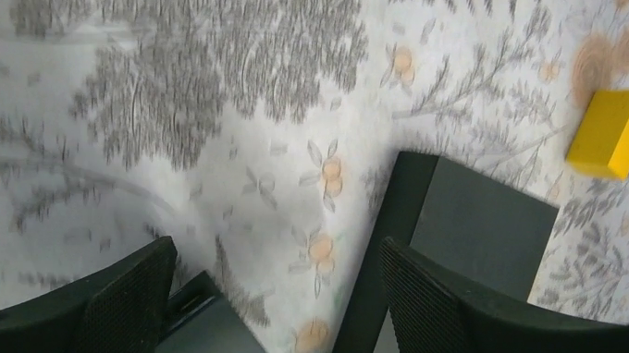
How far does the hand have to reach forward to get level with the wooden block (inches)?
4
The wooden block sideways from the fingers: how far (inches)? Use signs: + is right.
+8
